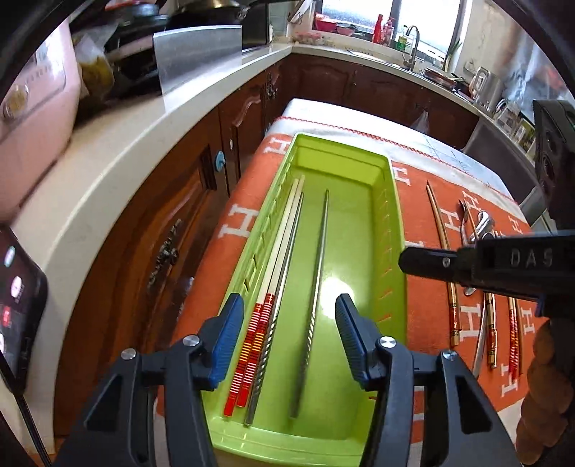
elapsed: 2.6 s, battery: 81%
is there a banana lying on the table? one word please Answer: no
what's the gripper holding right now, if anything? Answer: nothing
Depth estimate for the green tray near x=392, y=216, please. In millimeters, please. Answer: 189
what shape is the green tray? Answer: rectangular, with rounded corners
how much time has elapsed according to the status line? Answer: 2.6 s
